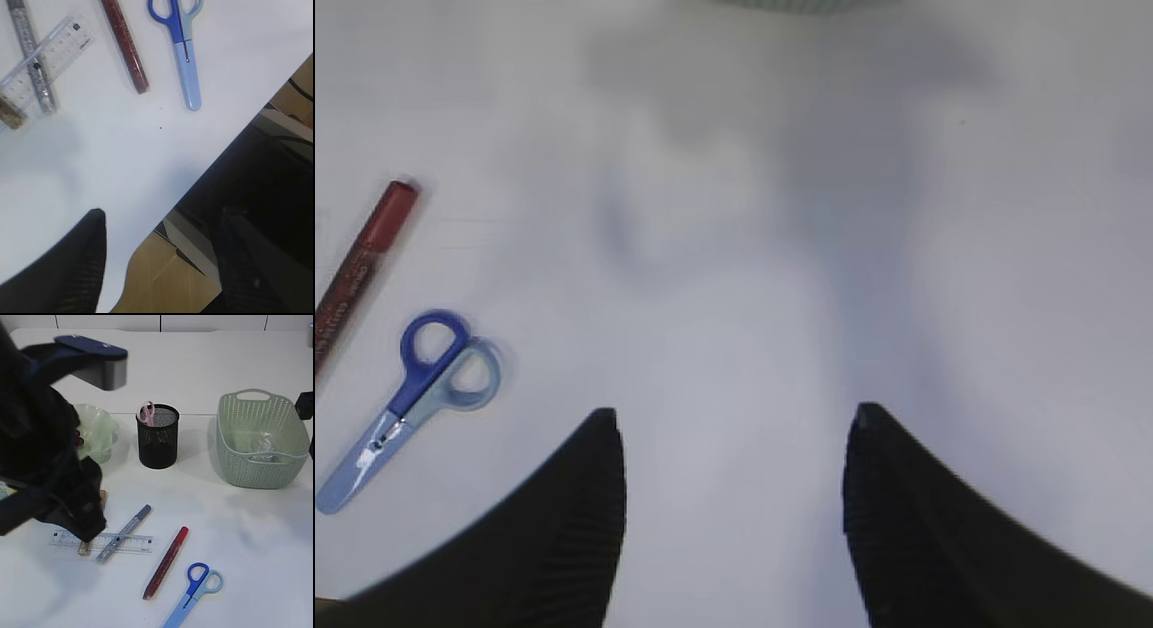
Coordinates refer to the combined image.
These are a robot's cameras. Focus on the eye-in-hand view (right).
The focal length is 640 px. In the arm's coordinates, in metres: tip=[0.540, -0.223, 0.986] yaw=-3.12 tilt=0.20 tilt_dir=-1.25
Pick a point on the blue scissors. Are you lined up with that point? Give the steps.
Blue scissors: pixel (405, 406)
Where the gripper would land: (744, 248)
Gap right in the picture ≈ -0.165 m
Gap up in the picture ≈ -0.078 m
Picture right, in the arm's axes = (cos(yaw), sin(yaw)) = (cos(-3.12), sin(-3.12)) = (-1.000, -0.022)
Picture up, in the arm's axes = (-sin(yaw), cos(yaw)) = (0.022, -1.000)
Move = gap right · picture right + gap up · picture up = -0.165 · (-1.000, -0.022) + (-0.078) · (0.022, -1.000) = (0.163, 0.082) m
New position = tip + move = (0.540, -0.223) + (0.163, 0.082) = (0.703, -0.141) m
Length of the move = √(0.163² + 0.082²) = 0.182 m
Lined up (within 0.02 m)? 0.182 ≥ 0.02, so no
